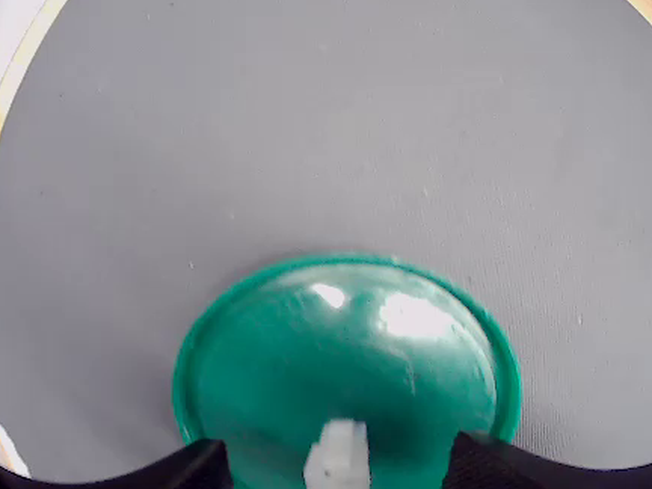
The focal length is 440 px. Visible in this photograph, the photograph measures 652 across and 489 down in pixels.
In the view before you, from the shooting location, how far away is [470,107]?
9.1 cm

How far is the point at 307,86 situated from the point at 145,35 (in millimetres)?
56

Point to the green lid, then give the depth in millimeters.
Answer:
(346, 414), 92 millimeters

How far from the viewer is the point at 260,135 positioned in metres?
0.097

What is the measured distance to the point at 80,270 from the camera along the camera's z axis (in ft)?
0.346

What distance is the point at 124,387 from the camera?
4.13 inches

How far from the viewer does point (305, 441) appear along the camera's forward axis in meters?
0.094

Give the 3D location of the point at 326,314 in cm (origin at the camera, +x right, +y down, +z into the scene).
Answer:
(0.0, 1.5, 9.2)

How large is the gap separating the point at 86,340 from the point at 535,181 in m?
0.133

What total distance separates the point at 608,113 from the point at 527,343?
0.067 metres

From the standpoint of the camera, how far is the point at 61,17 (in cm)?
10.7

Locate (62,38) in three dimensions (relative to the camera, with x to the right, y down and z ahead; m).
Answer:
(-0.104, -0.077, 0.106)

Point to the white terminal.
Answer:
(340, 474)

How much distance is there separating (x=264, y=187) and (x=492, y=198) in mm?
52

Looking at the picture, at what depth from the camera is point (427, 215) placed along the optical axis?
0.093 meters

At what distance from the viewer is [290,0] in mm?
95
